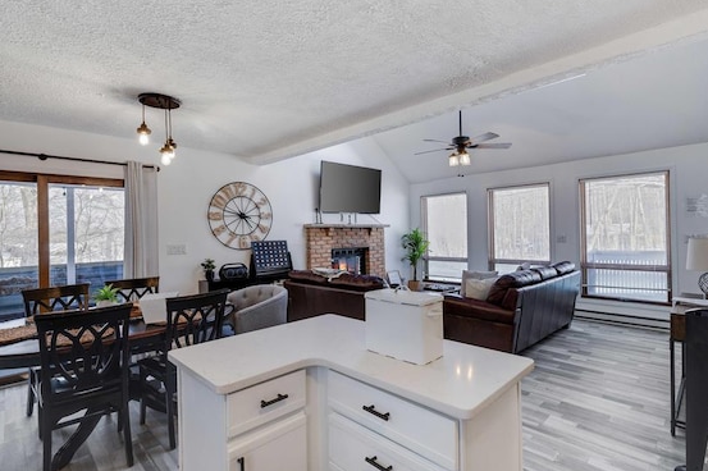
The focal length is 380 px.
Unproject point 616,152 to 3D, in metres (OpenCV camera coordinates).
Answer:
(3.92, -1.23, 5.64)

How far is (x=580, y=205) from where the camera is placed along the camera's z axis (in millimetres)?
6031

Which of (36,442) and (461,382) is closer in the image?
(461,382)

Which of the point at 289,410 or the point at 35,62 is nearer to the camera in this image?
the point at 289,410

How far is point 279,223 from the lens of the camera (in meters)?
6.02

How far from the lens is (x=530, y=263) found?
647cm

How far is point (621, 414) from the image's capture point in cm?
276

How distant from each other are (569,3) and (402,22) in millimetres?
818

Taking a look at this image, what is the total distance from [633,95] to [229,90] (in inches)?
183

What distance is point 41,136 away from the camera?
397 cm

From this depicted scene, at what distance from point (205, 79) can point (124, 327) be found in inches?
69.4

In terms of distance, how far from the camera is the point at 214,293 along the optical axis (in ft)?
8.53

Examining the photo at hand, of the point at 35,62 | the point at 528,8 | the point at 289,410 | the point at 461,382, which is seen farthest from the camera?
the point at 35,62

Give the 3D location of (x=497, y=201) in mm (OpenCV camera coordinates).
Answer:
(2667, -629, 7055)

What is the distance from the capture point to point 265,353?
1.60 meters

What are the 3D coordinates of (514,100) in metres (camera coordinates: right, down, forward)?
(2.19, -1.84, 5.18)

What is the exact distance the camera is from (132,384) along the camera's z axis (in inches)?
105

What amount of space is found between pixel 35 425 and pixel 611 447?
392 cm

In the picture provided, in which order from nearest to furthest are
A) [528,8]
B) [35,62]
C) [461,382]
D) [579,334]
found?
1. [461,382]
2. [528,8]
3. [35,62]
4. [579,334]

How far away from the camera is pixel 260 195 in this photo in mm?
5786

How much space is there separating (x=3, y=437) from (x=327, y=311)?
2.76m

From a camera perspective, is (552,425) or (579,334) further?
(579,334)

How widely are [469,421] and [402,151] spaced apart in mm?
6696
